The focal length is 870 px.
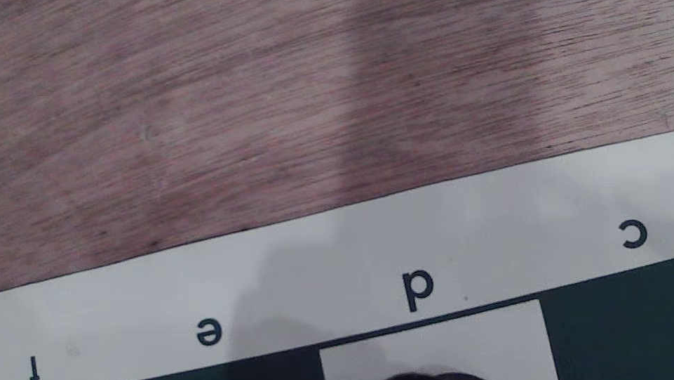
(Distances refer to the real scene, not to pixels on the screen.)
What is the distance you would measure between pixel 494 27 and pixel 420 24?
14 millimetres

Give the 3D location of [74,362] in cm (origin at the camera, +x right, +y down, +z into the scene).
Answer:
(-4.9, 3.1, 15.2)

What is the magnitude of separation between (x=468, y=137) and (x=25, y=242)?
8.8cm

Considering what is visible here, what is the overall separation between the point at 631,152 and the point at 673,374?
0.039 metres

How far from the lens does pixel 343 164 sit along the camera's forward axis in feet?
0.506

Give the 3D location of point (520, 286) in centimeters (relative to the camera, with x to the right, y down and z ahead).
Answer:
(3.0, 1.6, 14.1)

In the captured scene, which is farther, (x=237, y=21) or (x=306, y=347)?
(x=237, y=21)

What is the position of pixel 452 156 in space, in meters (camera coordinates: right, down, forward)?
(0.020, -0.006, 0.151)

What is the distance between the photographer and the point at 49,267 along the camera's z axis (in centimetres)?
15.9

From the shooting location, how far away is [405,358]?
14.1 cm

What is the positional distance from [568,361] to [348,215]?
1.77 inches

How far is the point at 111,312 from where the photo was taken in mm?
153

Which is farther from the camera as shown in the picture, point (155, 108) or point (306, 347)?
point (155, 108)

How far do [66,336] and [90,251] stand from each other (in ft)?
0.055

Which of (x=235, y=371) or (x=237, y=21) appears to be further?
(x=237, y=21)

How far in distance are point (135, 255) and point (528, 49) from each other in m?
0.082

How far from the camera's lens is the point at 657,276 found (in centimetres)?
13.7

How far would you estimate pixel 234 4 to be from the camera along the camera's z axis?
0.170 m

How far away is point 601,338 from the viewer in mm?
136

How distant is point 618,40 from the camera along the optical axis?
152 millimetres

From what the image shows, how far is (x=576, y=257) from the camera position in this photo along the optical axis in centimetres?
14.1
